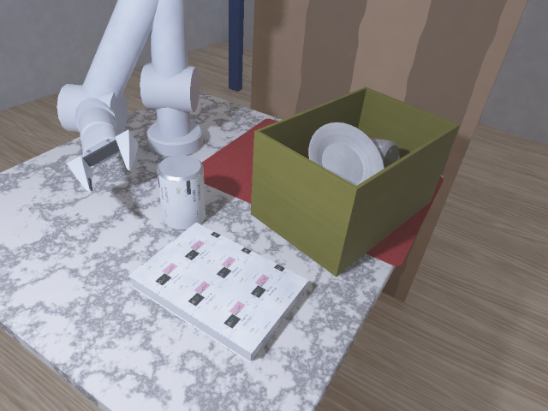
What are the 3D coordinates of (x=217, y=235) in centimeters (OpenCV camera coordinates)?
(-9.2, 4.9, 67.9)

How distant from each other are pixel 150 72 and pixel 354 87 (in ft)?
2.239

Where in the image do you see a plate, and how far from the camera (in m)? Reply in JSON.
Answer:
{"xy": [345, 152], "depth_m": 0.705}

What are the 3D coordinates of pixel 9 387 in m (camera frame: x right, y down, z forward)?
(-0.791, 0.545, 1.255)

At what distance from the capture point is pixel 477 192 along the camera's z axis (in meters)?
2.250

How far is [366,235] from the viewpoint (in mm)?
663

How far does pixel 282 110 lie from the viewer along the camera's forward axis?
57.79 inches

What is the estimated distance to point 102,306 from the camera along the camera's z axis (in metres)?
0.585

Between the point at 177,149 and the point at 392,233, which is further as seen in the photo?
the point at 177,149

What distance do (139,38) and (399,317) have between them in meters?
1.291

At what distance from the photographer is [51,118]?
100.52 inches

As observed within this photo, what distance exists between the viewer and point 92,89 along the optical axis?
0.776m

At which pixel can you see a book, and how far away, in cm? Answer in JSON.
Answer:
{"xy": [221, 288], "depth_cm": 59.4}

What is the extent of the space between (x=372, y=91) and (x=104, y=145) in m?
0.504

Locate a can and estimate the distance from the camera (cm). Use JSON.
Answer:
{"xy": [181, 191], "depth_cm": 66.3}

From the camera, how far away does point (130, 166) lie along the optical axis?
602 millimetres

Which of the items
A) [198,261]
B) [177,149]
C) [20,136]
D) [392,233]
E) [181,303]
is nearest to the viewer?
[181,303]

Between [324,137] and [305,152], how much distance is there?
9.9 centimetres

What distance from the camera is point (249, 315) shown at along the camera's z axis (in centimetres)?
56.1

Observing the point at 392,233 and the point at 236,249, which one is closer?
the point at 236,249
